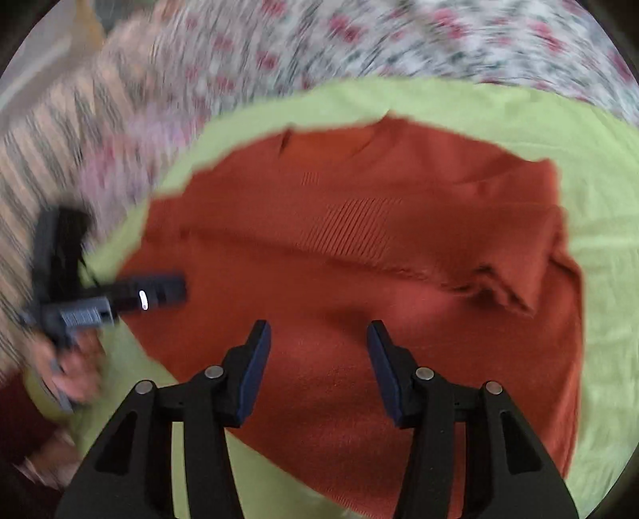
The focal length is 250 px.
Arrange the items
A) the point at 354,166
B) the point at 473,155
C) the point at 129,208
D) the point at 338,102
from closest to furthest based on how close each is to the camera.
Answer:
the point at 473,155 → the point at 354,166 → the point at 338,102 → the point at 129,208

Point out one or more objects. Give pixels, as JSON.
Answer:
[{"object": "striped cloth", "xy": [48, 151]}]

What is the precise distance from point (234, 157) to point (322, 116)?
0.129 metres

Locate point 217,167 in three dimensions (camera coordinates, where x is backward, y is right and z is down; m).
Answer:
(-0.301, -0.140, -0.137)

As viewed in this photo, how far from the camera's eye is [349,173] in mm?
209

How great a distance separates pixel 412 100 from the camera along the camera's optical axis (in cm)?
22.7

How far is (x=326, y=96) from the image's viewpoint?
0.289m

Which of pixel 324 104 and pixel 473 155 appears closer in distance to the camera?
pixel 473 155

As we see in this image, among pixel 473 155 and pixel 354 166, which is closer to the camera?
pixel 473 155

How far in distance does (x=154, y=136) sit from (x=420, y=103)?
57.9 cm

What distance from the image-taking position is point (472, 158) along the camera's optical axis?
0.527 ft

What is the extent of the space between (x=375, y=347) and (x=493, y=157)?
0.180 m

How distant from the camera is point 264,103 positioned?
1.236ft

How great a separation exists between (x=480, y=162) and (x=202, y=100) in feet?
1.883

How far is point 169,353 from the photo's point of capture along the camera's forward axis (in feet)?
0.568

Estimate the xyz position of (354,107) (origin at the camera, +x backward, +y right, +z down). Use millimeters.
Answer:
(-260, 45, -199)

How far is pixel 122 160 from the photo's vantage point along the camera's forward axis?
1.357 ft

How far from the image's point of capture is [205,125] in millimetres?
445
